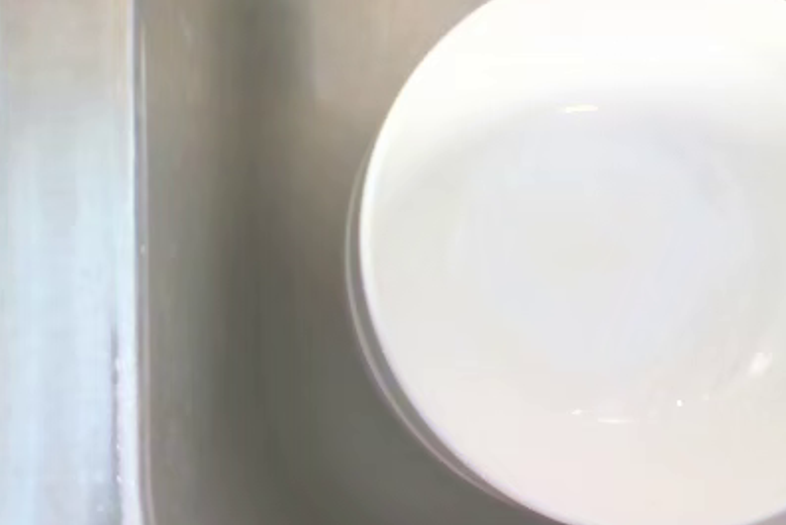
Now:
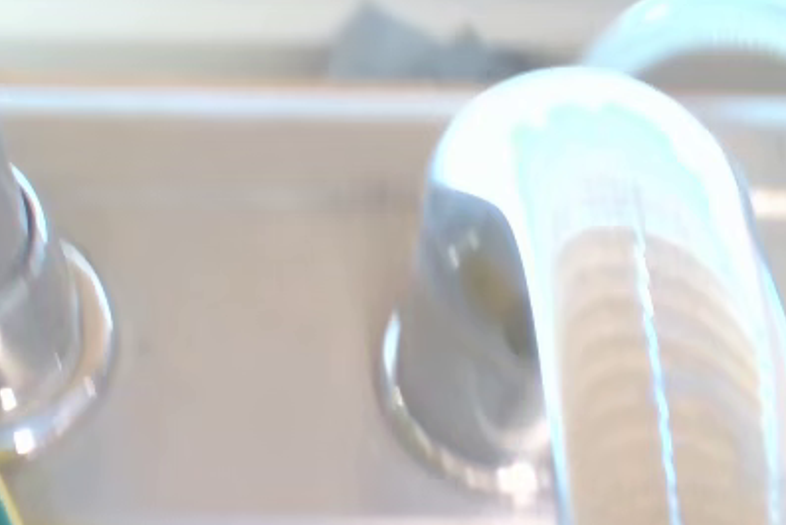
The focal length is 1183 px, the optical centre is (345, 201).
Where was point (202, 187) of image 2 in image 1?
out of view
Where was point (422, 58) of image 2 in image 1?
out of view
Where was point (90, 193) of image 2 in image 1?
out of view
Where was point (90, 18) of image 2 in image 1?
out of view
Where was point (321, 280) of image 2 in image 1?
out of view
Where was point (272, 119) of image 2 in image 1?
out of view
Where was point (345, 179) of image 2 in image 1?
out of view
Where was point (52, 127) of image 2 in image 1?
out of view
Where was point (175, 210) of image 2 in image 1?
out of view
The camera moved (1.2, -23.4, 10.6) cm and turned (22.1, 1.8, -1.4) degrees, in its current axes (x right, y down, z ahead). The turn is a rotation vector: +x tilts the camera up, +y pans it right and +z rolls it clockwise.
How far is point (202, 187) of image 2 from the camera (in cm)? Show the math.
Same point in image 1: out of view, so can't triangulate
Depth by eye ~ 37.9 cm
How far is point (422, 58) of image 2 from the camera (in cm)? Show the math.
Same point in image 1: out of view, so can't triangulate
Depth by eye ~ 47.4 cm
